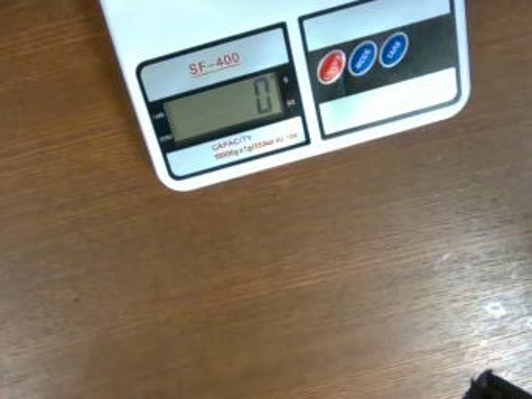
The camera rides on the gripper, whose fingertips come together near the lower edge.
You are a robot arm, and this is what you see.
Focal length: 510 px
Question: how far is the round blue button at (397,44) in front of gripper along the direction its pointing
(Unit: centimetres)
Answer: About 16.6 cm.

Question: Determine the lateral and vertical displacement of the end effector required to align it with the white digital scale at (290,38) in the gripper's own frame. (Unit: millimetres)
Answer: 23 mm right, 46 mm up.

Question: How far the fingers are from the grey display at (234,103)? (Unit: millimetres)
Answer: About 159 mm.

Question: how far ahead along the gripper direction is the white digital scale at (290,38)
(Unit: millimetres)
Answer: About 162 mm.

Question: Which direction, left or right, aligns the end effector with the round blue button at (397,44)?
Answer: Right.

